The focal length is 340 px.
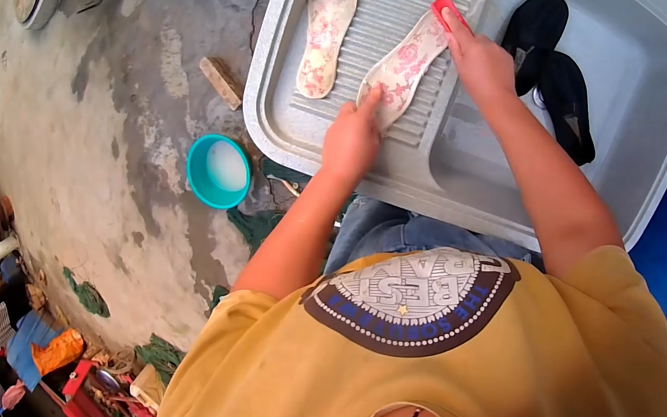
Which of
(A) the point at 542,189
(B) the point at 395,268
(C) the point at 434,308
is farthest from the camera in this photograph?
(A) the point at 542,189

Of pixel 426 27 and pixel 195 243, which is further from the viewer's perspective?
pixel 195 243

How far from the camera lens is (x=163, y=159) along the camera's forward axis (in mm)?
1563

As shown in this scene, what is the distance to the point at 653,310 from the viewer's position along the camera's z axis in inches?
6.73

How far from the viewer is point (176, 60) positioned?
137.2 cm

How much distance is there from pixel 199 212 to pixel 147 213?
391mm

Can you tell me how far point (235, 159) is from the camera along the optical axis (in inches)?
58.12

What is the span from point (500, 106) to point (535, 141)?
0.226 ft

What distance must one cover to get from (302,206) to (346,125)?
0.129 m

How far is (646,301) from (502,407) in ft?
0.514

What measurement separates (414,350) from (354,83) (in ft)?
1.336

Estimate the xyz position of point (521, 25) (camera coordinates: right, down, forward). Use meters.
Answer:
(0.356, -0.348, 0.494)

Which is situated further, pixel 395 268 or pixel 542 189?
pixel 542 189

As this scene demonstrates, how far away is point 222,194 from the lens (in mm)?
1500

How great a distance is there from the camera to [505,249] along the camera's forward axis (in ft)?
1.620

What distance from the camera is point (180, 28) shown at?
1.306m

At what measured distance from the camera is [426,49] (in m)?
0.460

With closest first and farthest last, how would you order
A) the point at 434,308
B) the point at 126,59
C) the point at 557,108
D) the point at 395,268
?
1. the point at 434,308
2. the point at 395,268
3. the point at 557,108
4. the point at 126,59

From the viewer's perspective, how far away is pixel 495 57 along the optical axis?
0.386 meters

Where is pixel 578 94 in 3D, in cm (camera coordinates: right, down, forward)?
(50.5, -22.6, 52.5)

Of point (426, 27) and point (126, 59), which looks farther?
point (126, 59)

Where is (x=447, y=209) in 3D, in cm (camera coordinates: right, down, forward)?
(18.4, 0.4, 52.1)

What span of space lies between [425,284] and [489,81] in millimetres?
295
